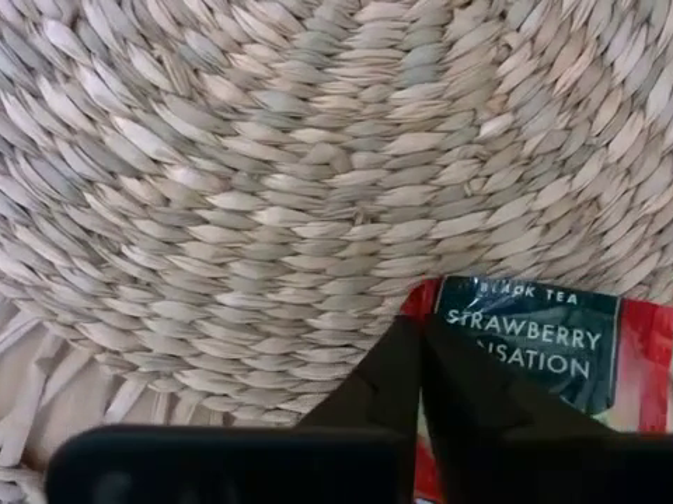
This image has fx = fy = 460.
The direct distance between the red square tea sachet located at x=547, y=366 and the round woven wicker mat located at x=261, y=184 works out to 0.074 m.
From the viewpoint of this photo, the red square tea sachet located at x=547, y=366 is 0.095 m away.
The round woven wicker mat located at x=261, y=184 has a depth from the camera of 0.103 m.
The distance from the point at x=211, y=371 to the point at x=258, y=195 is 0.042 m.
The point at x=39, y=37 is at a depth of 0.100 m.
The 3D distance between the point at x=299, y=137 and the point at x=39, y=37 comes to 0.059 m.
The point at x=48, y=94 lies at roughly 0.101 m from the camera.
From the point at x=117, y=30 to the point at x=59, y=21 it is 0.012 m.
